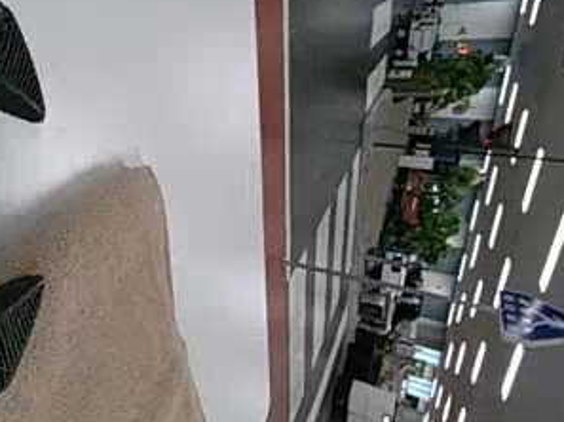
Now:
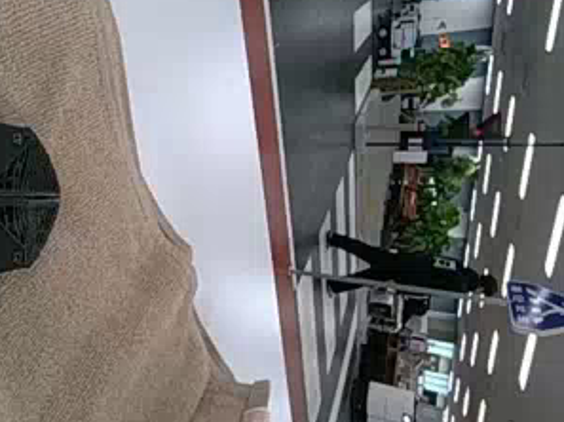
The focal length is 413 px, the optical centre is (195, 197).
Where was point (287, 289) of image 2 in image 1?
[279, 280]
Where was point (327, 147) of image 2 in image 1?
[333, 143]
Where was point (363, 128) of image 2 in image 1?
[372, 127]
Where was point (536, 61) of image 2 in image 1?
[554, 75]
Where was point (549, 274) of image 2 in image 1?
[543, 290]
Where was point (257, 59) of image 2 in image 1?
[270, 44]
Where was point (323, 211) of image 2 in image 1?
[324, 206]
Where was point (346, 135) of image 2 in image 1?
[354, 133]
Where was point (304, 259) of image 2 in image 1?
[300, 251]
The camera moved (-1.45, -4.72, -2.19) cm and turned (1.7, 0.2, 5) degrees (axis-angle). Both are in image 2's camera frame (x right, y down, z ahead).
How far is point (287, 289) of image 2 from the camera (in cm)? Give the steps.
Same point in image 1: (279, 280)
Lens distortion: small
Corrected for the turn = (279, 280) rotated by (-1.7, -0.2, -5) degrees = (286, 285)
Disparity in y = 285 - 289 = -4 px, too small to triangulate
Depth by eye ≈ 368.5 cm
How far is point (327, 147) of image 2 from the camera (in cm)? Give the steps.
Same point in image 1: (333, 143)
Lens distortion: small
Corrected for the turn = (333, 143) rotated by (-1.7, -0.2, -5) degrees = (326, 144)
Disparity in y = 144 - 147 = -3 px, too small to triangulate
Depth by eye ≈ 488.6 cm
